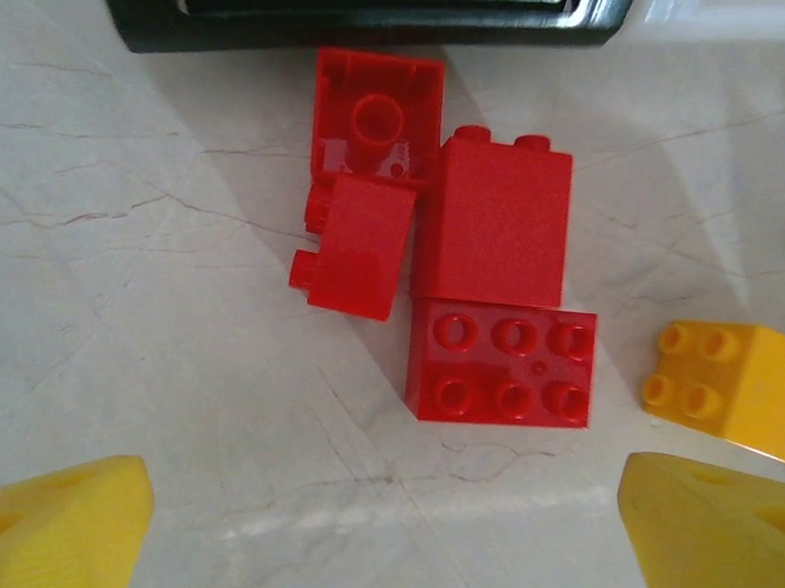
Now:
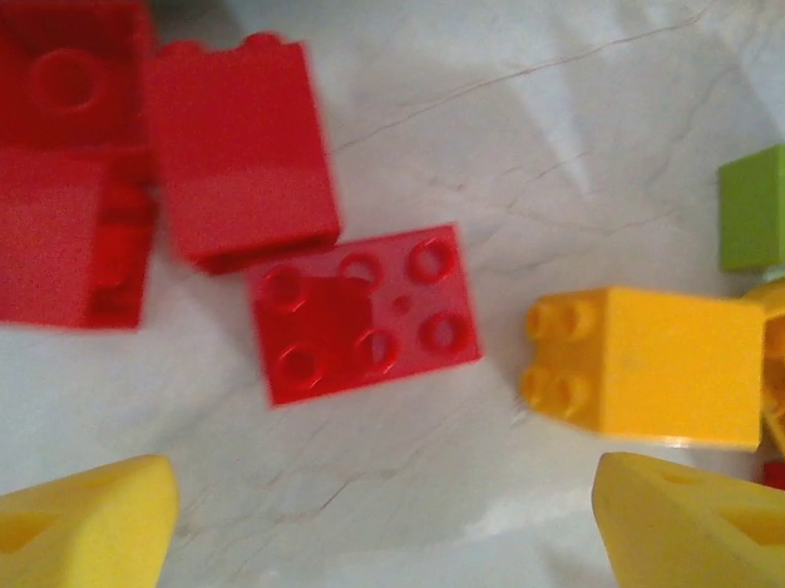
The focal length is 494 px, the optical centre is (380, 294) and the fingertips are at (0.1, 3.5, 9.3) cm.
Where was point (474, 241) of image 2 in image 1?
[638, 272]
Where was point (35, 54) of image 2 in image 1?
[358, 94]
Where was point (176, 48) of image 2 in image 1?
[471, 131]
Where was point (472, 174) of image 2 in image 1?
[643, 217]
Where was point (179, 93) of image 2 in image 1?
[471, 166]
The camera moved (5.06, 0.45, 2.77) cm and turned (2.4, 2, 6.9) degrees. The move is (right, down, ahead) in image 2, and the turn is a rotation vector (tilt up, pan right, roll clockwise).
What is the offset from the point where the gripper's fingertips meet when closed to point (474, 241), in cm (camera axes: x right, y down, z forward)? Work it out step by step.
Same point in image 1: (638, 272)
Lens distortion: small
Corrected for the turn = (638, 272) rotated by (-2.4, -2, -6.9) degrees = (613, 264)
Parallax in x = 613 - 474 = 139 px
Pixels from centre = 613 - 380 = 233 px
Depth = (focal length * move right - pixels from centre * move ahead) / parallax = (494 * 5.06 - 233 * 2.77) / 139 = (2499.64 - 645.41) / 139 = 1854.23 / 139 = 13.3 cm
Right of the camera = (x - centre x) * depth / focal length = (474 - 380) * 13.3 / 494 = 2.5 cm
Down from the camera = (y - centre y) * depth / focal length = (241 - 294) * 13.3 / 494 = -1.4 cm
Offset = (right, down, depth) - fingertips = (2.5, -1.4, 13.3) - (0.1, 3.5, 9.3) = (2.4, -4.9, 4.0) cm
Between the fingers? no
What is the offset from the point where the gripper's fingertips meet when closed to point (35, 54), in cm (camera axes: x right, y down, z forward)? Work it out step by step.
Same point in image 1: (358, 94)
Lens distortion: small
Corrected for the turn = (358, 94) rotated by (-2.4, -2, -6.9) degrees = (319, 122)
Parallax in x = 319 - 35 = 284 px
Pixels from centre = 319 - 380 = -61 px
Depth = (focal length * move right - pixels from centre * move ahead) / parallax = (494 * 5.06 - (-61) * 2.77) / 284 = (2499.64 - (-168.97)) / 284 = 2668.61 / 284 = 9.4 cm
Right of the camera = (x - centre x) * depth / focal length = (35 - 380) * 9.4 / 494 = -6.6 cm
Down from the camera = (y - centre y) * depth / focal length = (54 - 294) * 9.4 / 494 = -4.6 cm
Offset = (right, down, depth) - fingertips = (-6.6, -4.6, 9.4) - (0.1, 3.5, 9.3) = (-6.7, -8.1, 0.1) cm
Between the fingers? no
